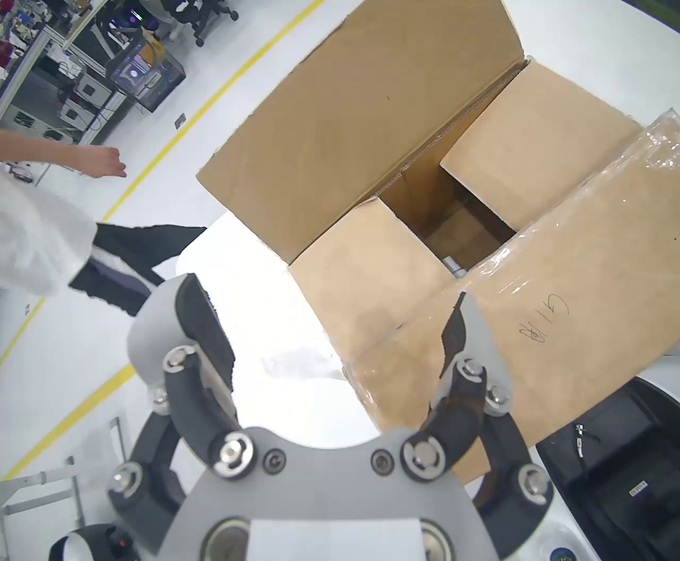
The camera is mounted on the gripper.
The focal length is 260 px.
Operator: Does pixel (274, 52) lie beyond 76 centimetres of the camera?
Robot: yes
